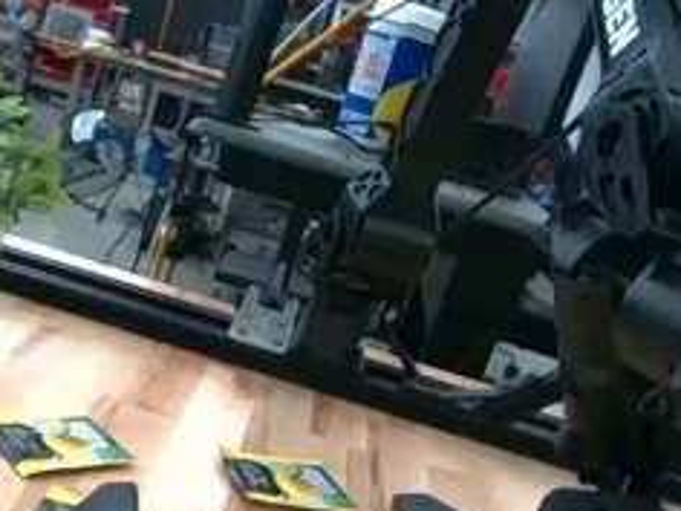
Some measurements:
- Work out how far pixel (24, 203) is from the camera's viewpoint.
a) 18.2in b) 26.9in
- b
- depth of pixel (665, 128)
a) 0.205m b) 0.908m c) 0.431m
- c
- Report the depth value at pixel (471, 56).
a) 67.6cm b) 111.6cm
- a
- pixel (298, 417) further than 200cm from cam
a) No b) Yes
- a
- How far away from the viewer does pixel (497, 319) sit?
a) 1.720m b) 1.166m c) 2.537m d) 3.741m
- b
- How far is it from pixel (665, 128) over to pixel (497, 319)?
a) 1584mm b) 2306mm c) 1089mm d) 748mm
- d
